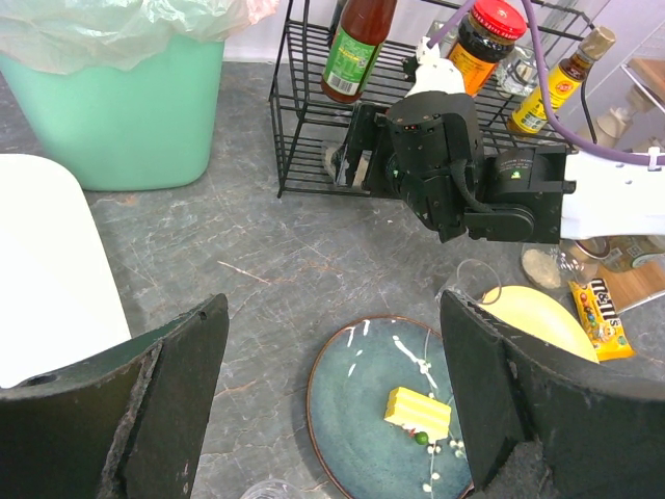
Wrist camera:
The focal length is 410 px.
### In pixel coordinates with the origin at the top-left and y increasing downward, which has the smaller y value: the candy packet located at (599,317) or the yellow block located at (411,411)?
the candy packet

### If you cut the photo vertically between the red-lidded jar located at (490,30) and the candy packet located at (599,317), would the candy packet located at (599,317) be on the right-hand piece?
yes

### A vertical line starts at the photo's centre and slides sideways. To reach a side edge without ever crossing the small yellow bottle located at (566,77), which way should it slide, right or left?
left

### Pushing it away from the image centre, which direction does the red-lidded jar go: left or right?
right

